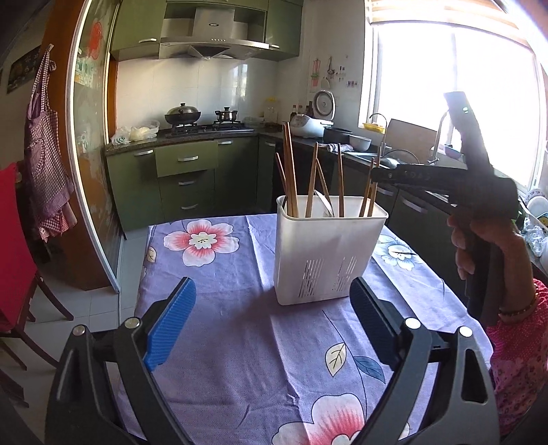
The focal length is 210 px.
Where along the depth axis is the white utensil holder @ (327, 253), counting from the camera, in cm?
25.9 centimetres
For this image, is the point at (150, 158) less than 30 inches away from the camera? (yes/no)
no
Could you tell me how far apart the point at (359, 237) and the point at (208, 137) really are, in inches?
59.7 inches
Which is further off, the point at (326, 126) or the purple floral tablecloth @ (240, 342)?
the point at (326, 126)
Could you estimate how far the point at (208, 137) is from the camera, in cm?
146.7 centimetres
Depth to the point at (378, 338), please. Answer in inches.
3.0 inches
